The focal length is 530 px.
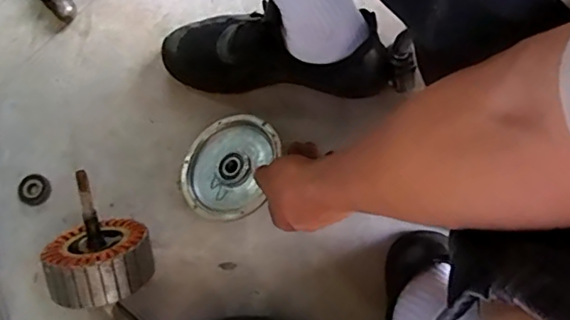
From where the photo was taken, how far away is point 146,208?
666 mm

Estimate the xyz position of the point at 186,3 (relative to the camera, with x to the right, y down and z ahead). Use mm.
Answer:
(-139, -221, 733)

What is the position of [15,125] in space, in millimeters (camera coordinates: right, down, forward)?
(-360, -46, 699)

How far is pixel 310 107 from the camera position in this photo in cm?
69.2

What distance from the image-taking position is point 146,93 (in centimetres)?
70.4

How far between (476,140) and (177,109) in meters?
0.493

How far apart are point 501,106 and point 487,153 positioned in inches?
0.95

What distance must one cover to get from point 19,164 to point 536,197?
635mm

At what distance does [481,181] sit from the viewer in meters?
0.266

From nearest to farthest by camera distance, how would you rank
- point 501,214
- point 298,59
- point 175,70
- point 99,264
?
point 501,214
point 99,264
point 298,59
point 175,70

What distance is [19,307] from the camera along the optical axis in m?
0.644

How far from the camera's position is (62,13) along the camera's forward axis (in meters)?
0.719

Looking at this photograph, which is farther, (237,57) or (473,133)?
(237,57)

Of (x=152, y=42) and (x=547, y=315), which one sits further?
(x=152, y=42)

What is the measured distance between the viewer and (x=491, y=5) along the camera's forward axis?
1.107ft

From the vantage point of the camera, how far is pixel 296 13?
56.6 cm

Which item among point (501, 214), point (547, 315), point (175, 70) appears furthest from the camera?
point (175, 70)

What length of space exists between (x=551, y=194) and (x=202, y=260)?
18.65 inches

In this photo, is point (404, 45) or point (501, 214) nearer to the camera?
point (501, 214)

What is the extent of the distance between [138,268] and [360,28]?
36.0 cm

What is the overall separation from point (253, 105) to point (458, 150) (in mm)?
439

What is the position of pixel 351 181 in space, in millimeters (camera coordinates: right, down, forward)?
(49, 15, 397)

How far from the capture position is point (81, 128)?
2.279 ft
